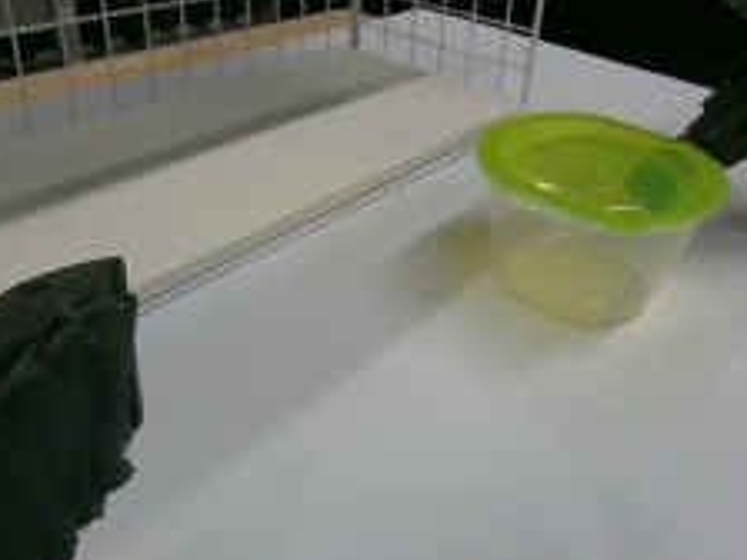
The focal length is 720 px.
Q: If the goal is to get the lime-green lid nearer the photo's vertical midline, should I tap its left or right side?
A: Right
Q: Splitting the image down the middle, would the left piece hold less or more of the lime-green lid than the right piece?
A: Less
